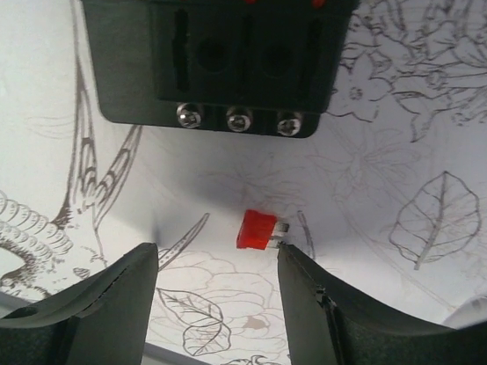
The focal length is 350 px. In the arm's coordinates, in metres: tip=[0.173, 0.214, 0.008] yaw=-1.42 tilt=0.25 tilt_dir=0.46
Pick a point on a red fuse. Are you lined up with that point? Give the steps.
Red fuse: at (262, 230)
Going straight down, the gripper lands at: (208, 244)
Gap right in the picture ~ 0.023 m
Gap up in the picture ~ 0.013 m
Picture right, in the arm's axes = (cos(yaw), sin(yaw)) = (cos(-1.42), sin(-1.42)) = (0.150, -0.989)
Picture up, in the arm's axes = (-sin(yaw), cos(yaw)) = (0.989, 0.150)
Move = gap right * picture right + gap up * picture up = 0.023 * (0.150, -0.989) + 0.013 * (0.989, 0.150) = (0.016, -0.021) m
New position = tip + move = (0.173, 0.214) + (0.016, -0.021) = (0.189, 0.193) m
Distance to move = sqrt(0.016**2 + (-0.021)**2) = 0.026 m
Lined up (within 0.02 m)? 0.026 >= 0.02, so no
